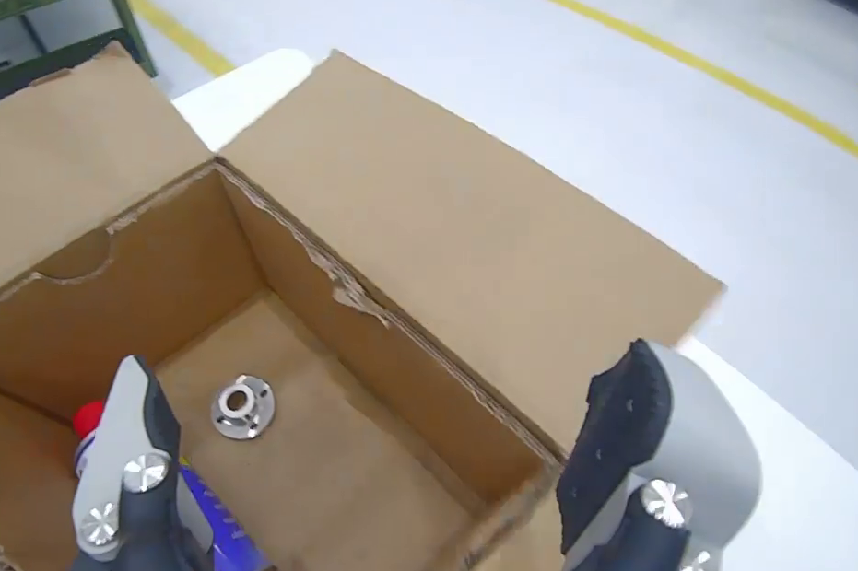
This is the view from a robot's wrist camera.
Let me know the depth of the flange. -> 14.4 inches
Estimate the flange's real width, not how big it looks in the image. -> 2.2 inches
Find the distance between the box and the camera. -> 9.7 inches
